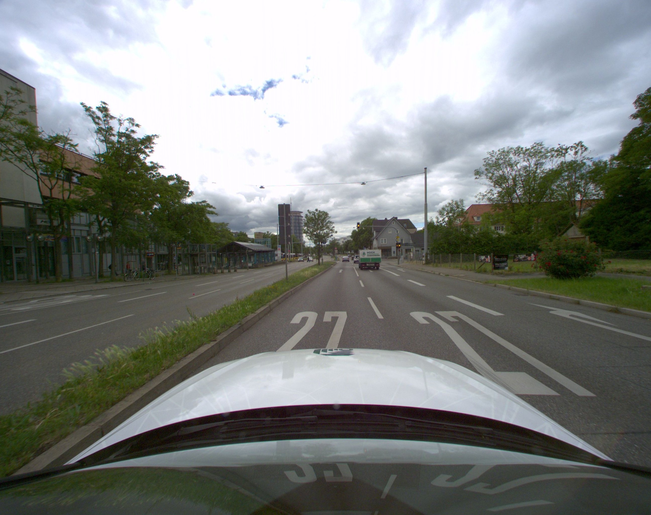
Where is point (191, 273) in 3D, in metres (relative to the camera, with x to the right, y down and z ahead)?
(-15.72, 1.98, 27.65)

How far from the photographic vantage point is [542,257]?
10.3 m

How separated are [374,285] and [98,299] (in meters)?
13.8

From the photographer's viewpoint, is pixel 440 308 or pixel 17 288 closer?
pixel 440 308

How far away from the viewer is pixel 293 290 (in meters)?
10.2

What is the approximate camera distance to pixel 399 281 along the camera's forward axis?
557 inches

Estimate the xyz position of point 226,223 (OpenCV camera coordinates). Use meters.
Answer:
(-22.34, -6.84, 52.38)

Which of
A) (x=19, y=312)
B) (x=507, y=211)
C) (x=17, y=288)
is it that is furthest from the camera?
(x=507, y=211)

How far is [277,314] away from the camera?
646 cm

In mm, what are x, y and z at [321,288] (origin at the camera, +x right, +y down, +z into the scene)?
(-432, 1508, 11603)

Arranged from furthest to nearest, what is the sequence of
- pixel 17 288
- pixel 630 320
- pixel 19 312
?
pixel 17 288 > pixel 19 312 > pixel 630 320

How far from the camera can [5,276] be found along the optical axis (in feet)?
68.6

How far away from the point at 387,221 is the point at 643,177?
2253 inches

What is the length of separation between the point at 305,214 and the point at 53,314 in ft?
77.9

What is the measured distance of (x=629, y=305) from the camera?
19.8ft

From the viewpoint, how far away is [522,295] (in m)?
8.64

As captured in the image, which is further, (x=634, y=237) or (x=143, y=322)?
(x=634, y=237)

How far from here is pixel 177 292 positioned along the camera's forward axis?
522 inches

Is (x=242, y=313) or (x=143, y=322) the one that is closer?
(x=242, y=313)

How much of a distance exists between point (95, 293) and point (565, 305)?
2212 centimetres

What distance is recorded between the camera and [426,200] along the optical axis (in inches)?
1150

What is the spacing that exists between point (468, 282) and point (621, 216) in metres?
22.2

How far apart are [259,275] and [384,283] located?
1432cm
